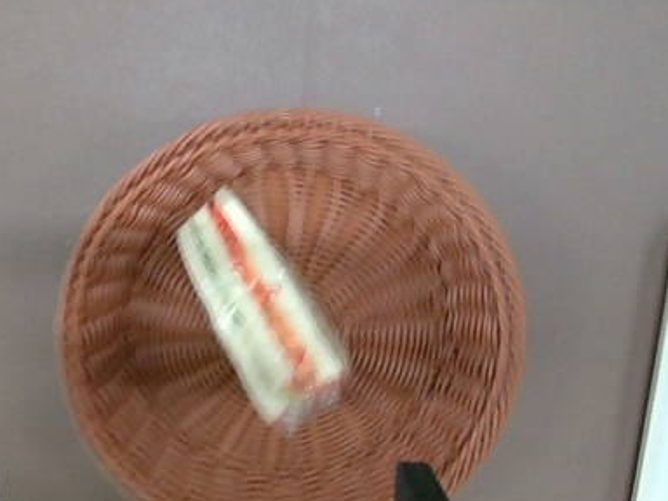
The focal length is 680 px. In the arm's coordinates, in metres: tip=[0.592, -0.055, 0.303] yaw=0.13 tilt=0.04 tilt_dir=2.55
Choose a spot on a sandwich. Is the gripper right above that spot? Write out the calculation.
Sandwich: at (258, 303)
Spot straight below the gripper: (239, 292)
Gap right in the picture ≈ 0.010 m
Gap up in the picture ≈ -0.005 m
Picture right, in the arm's axes = (cos(yaw), sin(yaw)) = (cos(0.13), sin(0.13)) = (0.992, 0.130)
Picture up, in the arm's axes = (-sin(yaw), cos(yaw)) = (-0.130, 0.992)
Move = gap right × picture right + gap up × picture up = 0.010 × (0.992, 0.130) + (-0.005) × (-0.130, 0.992) = (0.011, -0.004) m
Target = tip + move = (0.592, -0.055) + (0.011, -0.004) = (0.603, -0.059) m
Distance to move = √(0.011² + (-0.004)²) = 0.012 m
Lined up (within 0.02 m)? 0.012 < 0.02, so yes
